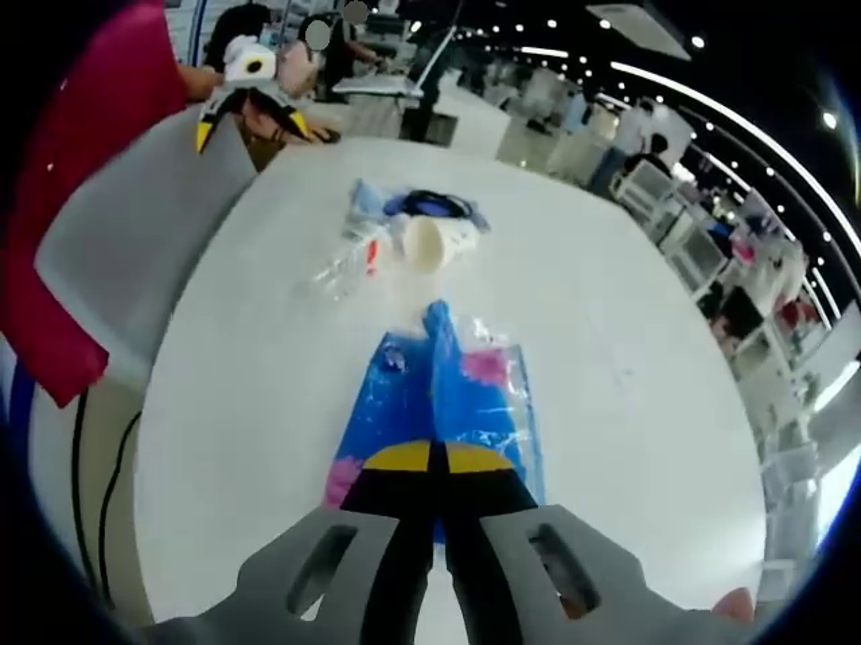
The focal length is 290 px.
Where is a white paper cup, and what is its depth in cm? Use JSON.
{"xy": [432, 241], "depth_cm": 32.6}
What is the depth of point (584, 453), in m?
0.253
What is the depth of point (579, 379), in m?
0.315
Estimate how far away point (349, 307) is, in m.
0.296
